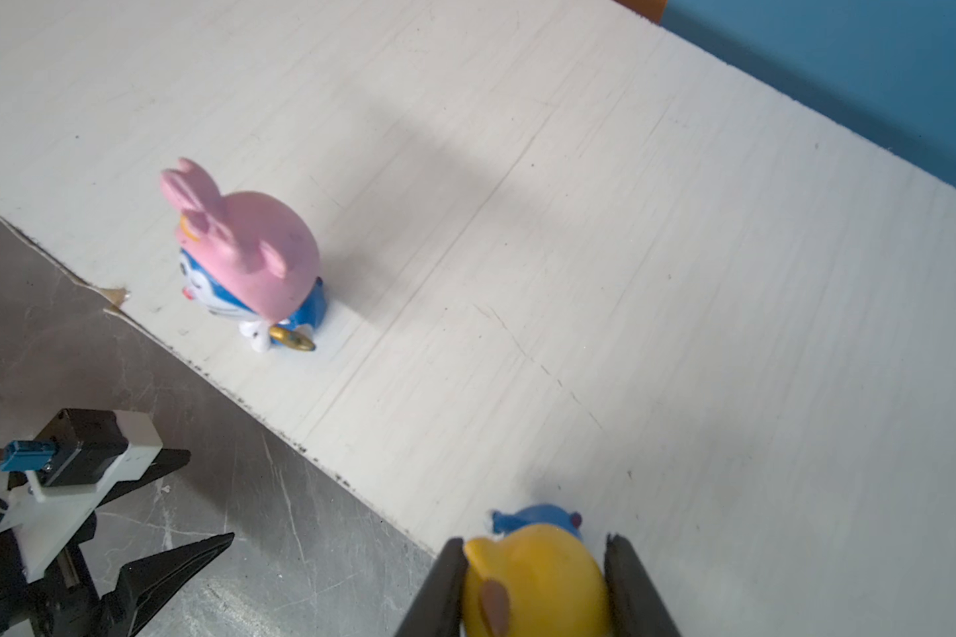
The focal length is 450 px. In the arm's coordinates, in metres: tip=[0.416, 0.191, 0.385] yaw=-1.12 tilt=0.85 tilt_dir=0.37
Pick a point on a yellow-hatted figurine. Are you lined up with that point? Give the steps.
Yellow-hatted figurine: pixel (536, 617)
Where the gripper would land if lowered vertically: (540, 563)
Offset right in the picture ~ -0.003 m
Offset up in the picture ~ -0.005 m
Picture right, in the arm's axes = (cos(yaw), sin(yaw)) = (cos(-1.12), sin(-1.12)) = (0.436, -0.900)
Picture up, in the arm's axes = (-sin(yaw), cos(yaw)) = (0.900, 0.436)
Move = offset right * picture right + offset up * picture up = -0.003 * (0.436, -0.900) + (-0.005) * (0.900, 0.436) = (-0.006, 0.001) m
New position = tip + move = (0.416, 0.191) + (-0.006, 0.001) = (0.410, 0.192) m
Length of the move = sqrt((-0.006)**2 + 0.001**2) = 0.006 m
Lined up (within 0.02 m)? 0.006 < 0.02, so yes
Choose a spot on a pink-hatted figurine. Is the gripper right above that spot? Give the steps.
Pink-hatted figurine: pixel (247, 260)
Where the gripper would land if lowered vertically: (540, 563)
Offset right in the picture ~ -0.063 m
Offset up in the picture ~ 0.054 m
Picture right, in the arm's axes = (cos(yaw), sin(yaw)) = (cos(-1.12), sin(-1.12)) = (0.436, -0.900)
Picture up, in the arm's axes = (-sin(yaw), cos(yaw)) = (0.900, 0.436)
Move = offset right * picture right + offset up * picture up = -0.063 * (0.436, -0.900) + 0.054 * (0.900, 0.436) = (0.021, 0.080) m
New position = tip + move = (0.416, 0.191) + (0.021, 0.080) = (0.437, 0.271) m
Length of the move = sqrt(0.021**2 + 0.080**2) = 0.083 m
Lined up (within 0.02 m)? 0.083 >= 0.02, so no
